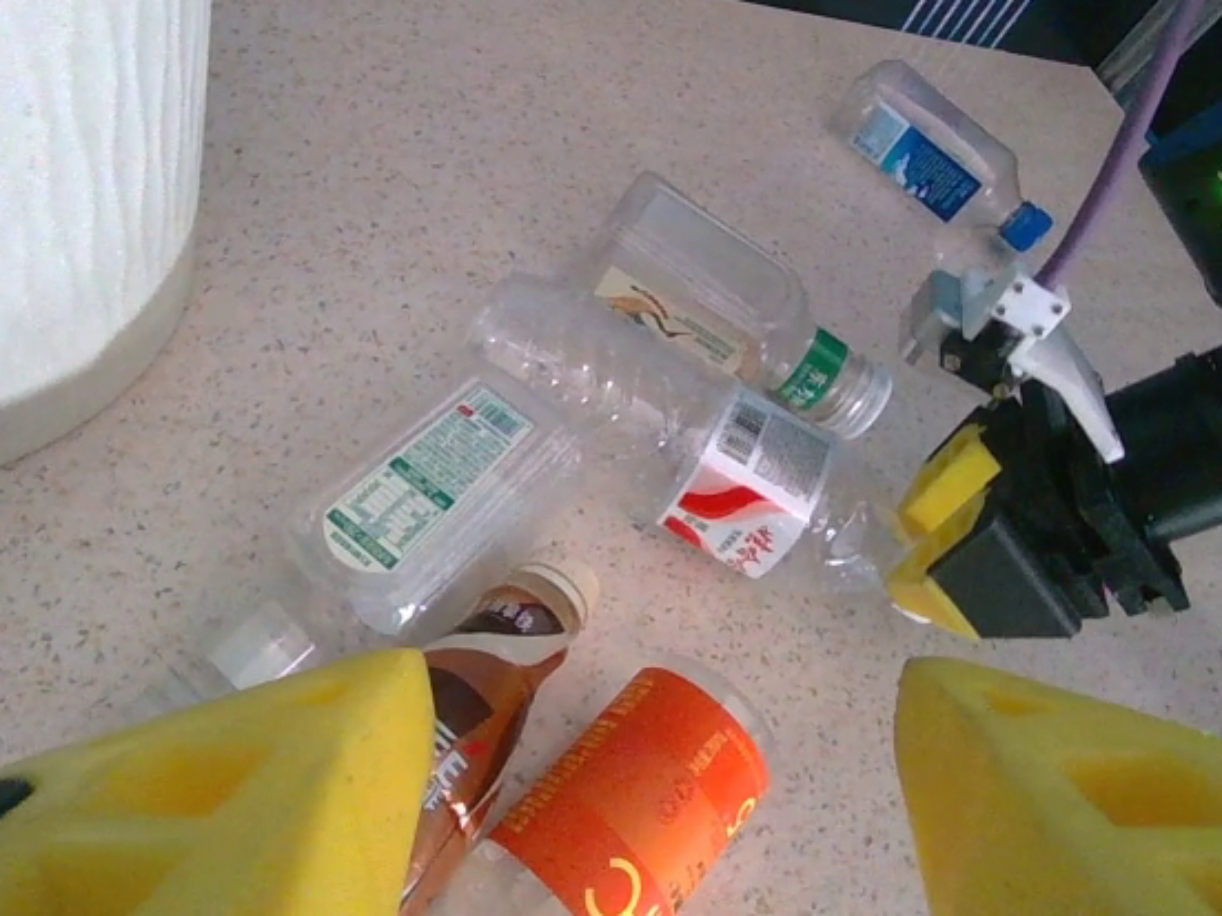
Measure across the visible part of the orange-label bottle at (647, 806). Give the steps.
Actual size ≈ 5.6 cm
Edge pixels: (575, 742), (713, 865)
Size in pixels = √((713 − 575)² + (865 − 742)²) = 185 px
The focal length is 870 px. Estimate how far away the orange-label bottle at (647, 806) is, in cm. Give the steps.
Distance = focal length × actual size ÷ size in pixels = 870 × 5.6 ÷ 185 = 26.3 cm
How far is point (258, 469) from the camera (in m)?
0.331
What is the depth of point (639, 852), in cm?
24.8
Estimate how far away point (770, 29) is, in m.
0.668
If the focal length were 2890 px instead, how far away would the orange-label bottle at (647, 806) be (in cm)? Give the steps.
Distance = focal length × actual size ÷ size in pixels = 2890 × 5.6 ÷ 185 = 87.5 cm
